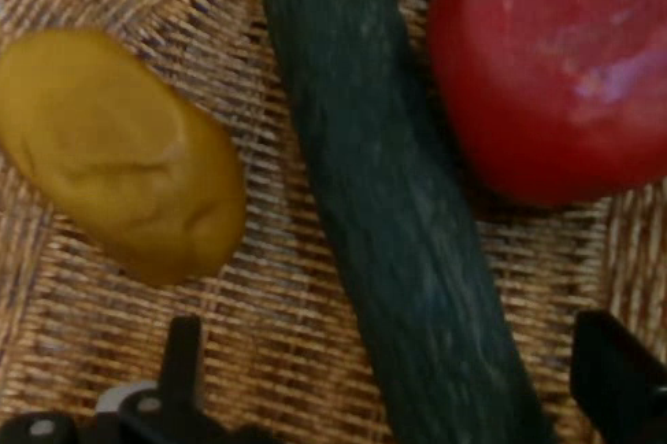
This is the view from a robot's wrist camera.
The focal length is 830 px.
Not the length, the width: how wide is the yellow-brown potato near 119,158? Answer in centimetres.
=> about 4.7 centimetres
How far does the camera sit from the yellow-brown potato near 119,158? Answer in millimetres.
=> about 226 millimetres
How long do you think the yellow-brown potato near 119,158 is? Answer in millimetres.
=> about 88 millimetres
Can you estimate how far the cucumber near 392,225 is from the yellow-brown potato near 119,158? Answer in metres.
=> about 0.076 metres
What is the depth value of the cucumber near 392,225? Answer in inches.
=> about 8.6 inches
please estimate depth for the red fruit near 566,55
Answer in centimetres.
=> about 20.0 centimetres
